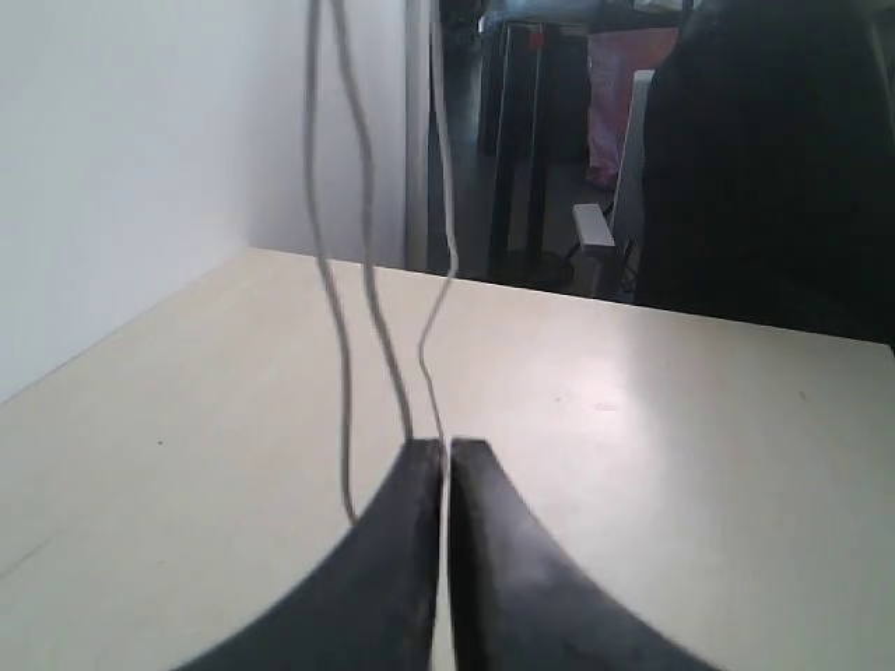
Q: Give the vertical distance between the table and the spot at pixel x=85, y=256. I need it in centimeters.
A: 8.0
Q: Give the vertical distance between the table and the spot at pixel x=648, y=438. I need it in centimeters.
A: 0.0
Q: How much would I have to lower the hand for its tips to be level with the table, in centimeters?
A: 23.8
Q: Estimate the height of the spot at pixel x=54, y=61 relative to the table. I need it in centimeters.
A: 24.0
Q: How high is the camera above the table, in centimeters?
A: 32.0
